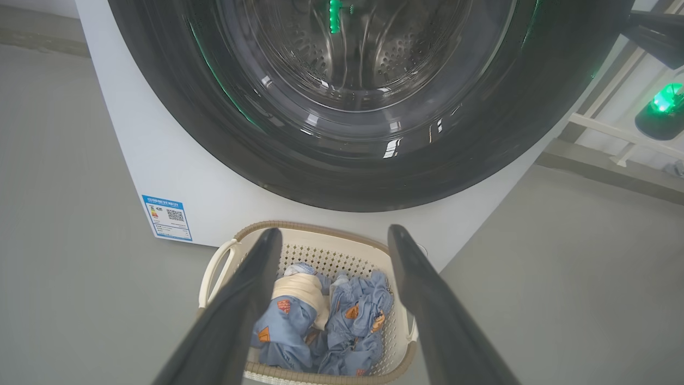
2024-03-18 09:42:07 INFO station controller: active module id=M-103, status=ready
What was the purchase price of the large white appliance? The photo cannot show that.
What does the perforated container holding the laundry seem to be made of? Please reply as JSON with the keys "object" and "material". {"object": "perforated container", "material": "plastic"}
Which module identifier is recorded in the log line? M-103
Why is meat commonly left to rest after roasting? Resting allows the juices to redistribute, so that less liquid is lost when the meat is carved.
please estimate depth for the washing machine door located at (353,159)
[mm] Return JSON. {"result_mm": 348}
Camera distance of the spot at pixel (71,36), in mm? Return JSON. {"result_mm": 885}
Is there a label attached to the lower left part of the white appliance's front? Yes, there is a blue and white label on the lower left of the appliance's front.
